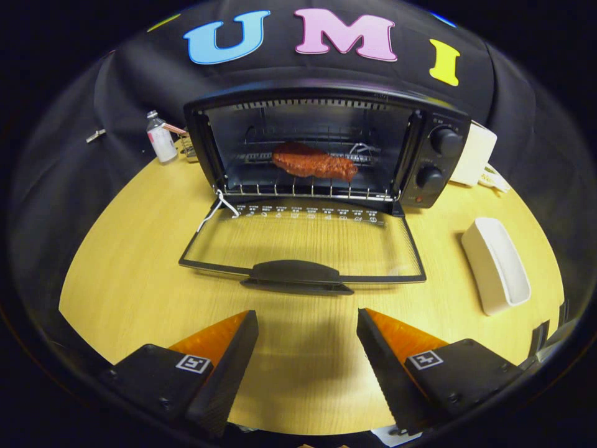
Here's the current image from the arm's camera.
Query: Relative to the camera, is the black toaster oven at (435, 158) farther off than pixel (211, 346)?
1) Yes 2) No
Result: 1) Yes
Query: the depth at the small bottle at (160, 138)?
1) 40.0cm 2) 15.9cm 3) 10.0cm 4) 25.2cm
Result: 1) 40.0cm
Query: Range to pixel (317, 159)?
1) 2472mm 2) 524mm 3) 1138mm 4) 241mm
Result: 4) 241mm
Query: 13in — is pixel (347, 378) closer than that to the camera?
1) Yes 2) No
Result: 1) Yes
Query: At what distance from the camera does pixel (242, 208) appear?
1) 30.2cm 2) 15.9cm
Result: 1) 30.2cm
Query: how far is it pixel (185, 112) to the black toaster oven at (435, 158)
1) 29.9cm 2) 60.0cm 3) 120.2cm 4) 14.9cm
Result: 1) 29.9cm
